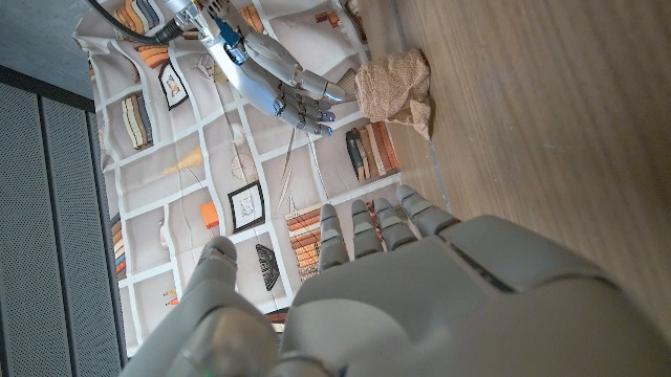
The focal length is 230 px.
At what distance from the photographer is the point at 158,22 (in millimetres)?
742

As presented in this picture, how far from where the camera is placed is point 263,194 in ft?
2.068

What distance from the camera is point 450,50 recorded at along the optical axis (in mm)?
207

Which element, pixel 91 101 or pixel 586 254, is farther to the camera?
pixel 91 101

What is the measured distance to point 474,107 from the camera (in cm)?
19.1

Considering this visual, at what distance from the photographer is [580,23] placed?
0.098 m

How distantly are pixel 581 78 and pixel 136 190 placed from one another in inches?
35.94

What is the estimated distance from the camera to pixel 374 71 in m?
0.268

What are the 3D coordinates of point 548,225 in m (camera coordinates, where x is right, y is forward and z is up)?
(0.132, 0.141, -0.017)

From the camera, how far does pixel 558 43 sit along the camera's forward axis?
0.109 m

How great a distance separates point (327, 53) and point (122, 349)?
5.405ft

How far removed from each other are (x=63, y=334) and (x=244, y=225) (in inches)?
45.23

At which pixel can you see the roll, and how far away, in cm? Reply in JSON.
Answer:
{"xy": [393, 86], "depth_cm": 26.7}

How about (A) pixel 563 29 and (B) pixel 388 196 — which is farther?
(B) pixel 388 196

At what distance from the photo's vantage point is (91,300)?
1.152 meters

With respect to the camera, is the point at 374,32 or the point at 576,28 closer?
the point at 576,28

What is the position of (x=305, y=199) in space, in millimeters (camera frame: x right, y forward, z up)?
(-65, 606, -12)

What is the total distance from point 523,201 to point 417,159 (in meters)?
0.245
